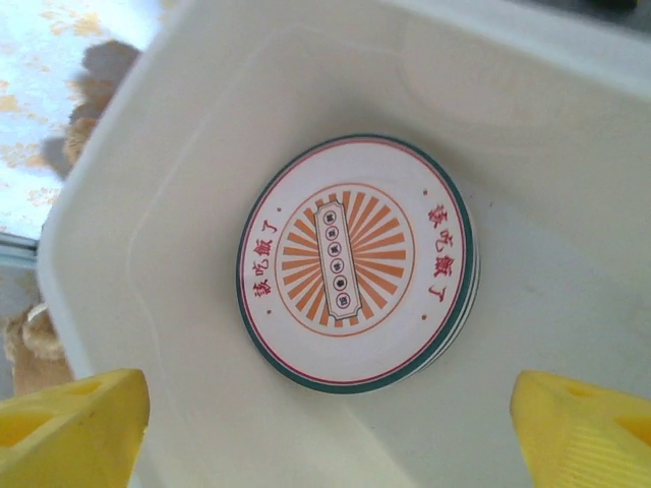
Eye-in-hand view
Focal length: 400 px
If the robot grabbed at the view's centre and missed the white bin near 525,99, which way should the next attempt move, right or left?
1: left
2: right
2: right
Suppose the left side of the image were blacked out. Would the part of the white bin near 525,99 be hidden?
1: no
2: yes
1: no
